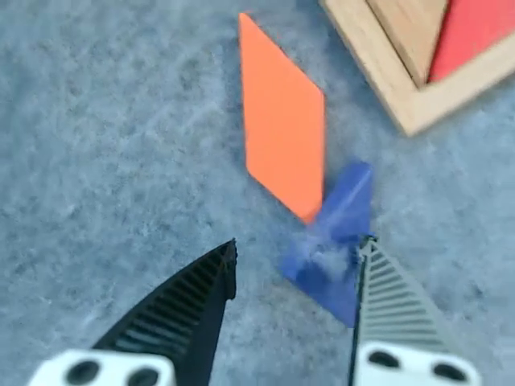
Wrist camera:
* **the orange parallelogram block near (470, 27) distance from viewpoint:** 10.1 cm
